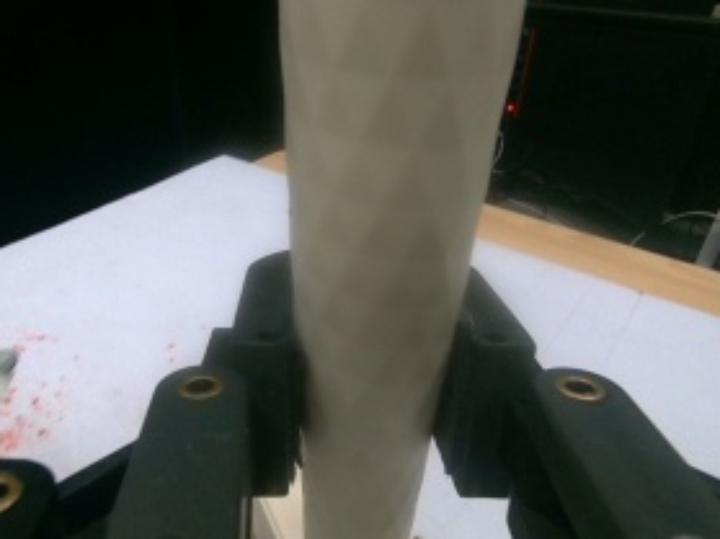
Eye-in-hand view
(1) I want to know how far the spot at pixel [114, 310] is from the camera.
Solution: Around 34.4 centimetres.
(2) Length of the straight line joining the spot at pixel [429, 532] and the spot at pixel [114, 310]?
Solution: Around 23.1 centimetres.
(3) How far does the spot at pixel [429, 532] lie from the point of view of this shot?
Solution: Around 23.1 centimetres.
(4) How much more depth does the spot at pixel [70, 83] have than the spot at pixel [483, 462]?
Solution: Around 94.5 centimetres.
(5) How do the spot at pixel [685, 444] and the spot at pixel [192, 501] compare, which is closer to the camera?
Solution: The spot at pixel [192, 501].
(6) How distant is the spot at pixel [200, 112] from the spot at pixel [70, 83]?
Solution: Around 34.9 centimetres.
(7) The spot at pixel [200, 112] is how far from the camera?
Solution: Around 133.5 centimetres.
